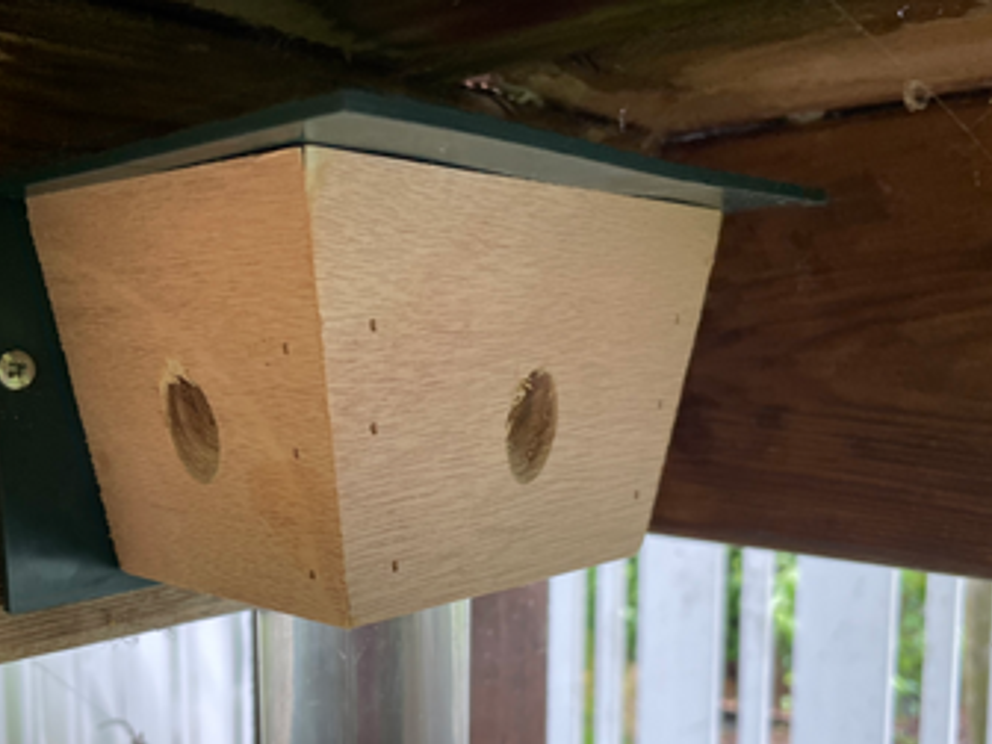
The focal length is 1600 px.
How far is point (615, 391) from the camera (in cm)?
31.5
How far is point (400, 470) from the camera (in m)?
0.270
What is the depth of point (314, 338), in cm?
25.1
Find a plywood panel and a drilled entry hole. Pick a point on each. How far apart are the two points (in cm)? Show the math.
Plywood panel: pixel (473, 355), depth ≈ 27.6 cm
Drilled entry hole: pixel (532, 426), depth ≈ 30.9 cm
Difference across the image ≈ 1.7 cm
Depth difference = 30.9 - 27.6 = 3.3 cm
Distance = sqrt(difference across the image^2 + depth difference^2) = sqrt(1.7^2 + 3.3^2) = 3.7 cm
